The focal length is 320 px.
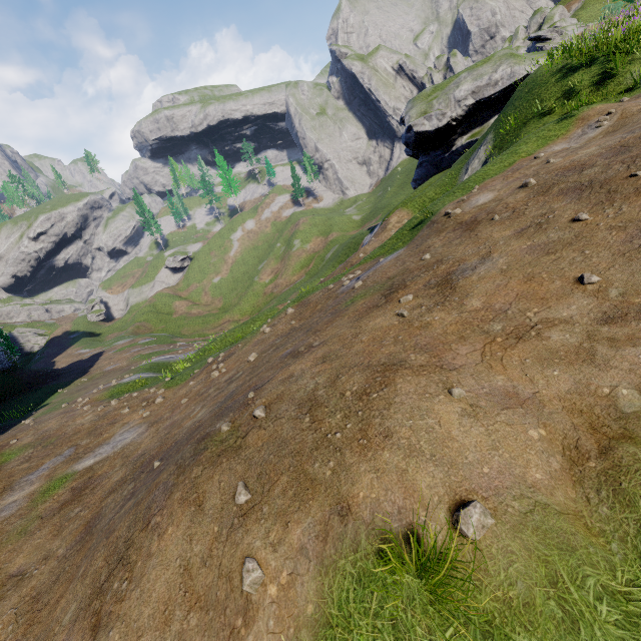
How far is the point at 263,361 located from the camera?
27.8ft

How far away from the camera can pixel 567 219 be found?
623 cm

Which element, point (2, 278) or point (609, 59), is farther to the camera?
point (2, 278)

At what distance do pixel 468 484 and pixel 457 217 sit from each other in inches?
332

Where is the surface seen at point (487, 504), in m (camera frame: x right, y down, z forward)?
(1.52, 1.67, 2.92)

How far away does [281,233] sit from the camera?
74062 millimetres

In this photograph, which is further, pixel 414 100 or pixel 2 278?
pixel 2 278

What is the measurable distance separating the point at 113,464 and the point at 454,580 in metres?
8.99

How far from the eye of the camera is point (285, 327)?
428 inches

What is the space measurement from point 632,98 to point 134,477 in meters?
19.1

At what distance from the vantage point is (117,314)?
7588cm

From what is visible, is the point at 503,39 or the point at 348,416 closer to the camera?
the point at 348,416

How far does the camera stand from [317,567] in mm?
2980

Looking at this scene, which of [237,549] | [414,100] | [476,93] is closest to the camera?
[237,549]

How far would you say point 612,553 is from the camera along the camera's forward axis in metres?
2.65

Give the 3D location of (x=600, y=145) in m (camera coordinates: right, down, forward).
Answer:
(7.32, -4.57, 8.38)

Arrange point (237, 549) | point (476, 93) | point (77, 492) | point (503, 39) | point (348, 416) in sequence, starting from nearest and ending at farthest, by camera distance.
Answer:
point (237, 549) < point (348, 416) < point (77, 492) < point (476, 93) < point (503, 39)

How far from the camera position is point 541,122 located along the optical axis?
14531mm

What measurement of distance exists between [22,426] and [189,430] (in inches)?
590

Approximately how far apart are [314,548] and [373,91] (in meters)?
91.4

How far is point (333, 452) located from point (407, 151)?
114 ft

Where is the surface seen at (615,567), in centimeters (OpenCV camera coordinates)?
(238, 199, 258)

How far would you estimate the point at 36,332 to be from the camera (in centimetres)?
6706
